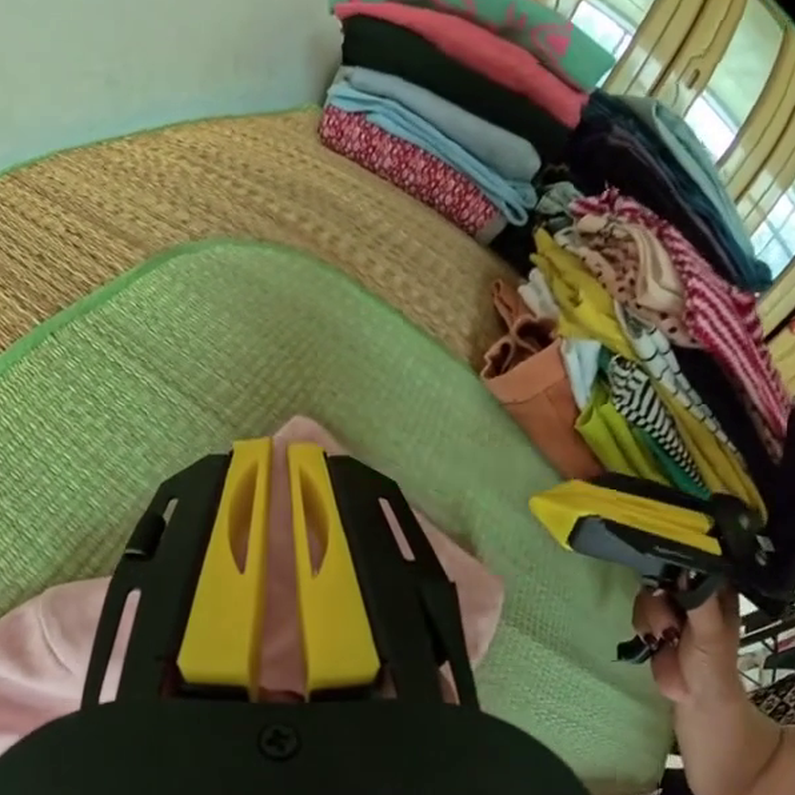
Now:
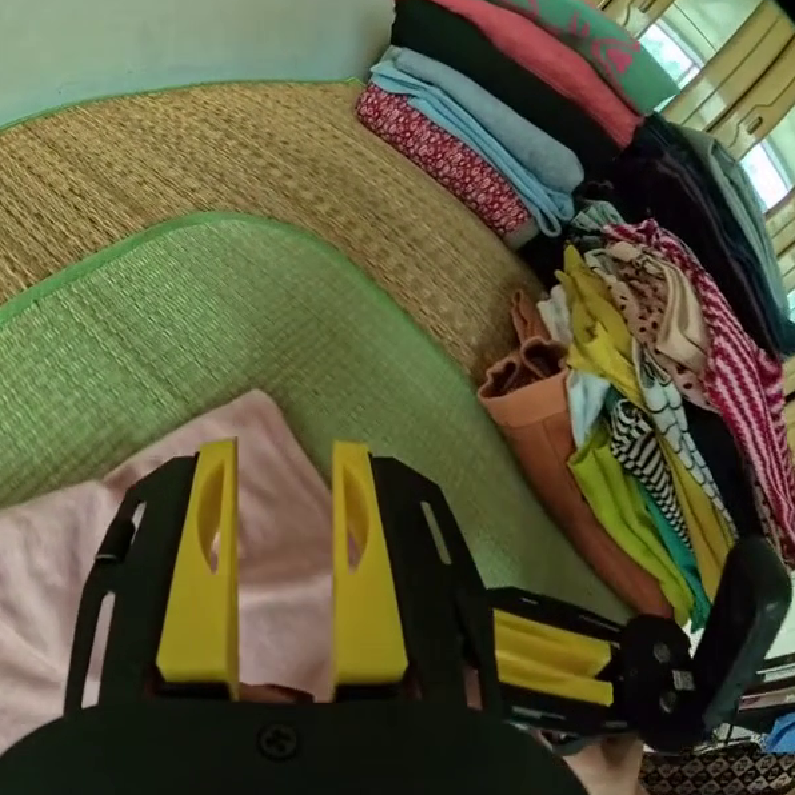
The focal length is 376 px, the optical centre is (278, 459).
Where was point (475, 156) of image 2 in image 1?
[437, 161]
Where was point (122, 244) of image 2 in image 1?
[127, 275]
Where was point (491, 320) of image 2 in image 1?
[478, 311]
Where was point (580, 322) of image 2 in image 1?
[563, 293]
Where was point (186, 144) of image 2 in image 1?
[169, 180]
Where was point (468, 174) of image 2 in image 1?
[433, 178]
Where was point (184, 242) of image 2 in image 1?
[186, 267]
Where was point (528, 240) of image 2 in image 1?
[498, 233]
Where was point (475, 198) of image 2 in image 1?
[443, 200]
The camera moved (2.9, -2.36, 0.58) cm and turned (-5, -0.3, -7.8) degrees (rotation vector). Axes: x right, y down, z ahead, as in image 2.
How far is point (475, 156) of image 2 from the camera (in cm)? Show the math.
Same point in image 1: (437, 161)
Lens distortion: too large to triangulate
Depth by eye ≈ 50.0 cm
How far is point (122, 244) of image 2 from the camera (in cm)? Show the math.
Same point in image 1: (127, 275)
Lens distortion: too large to triangulate
Depth by eye ≈ 30.3 cm
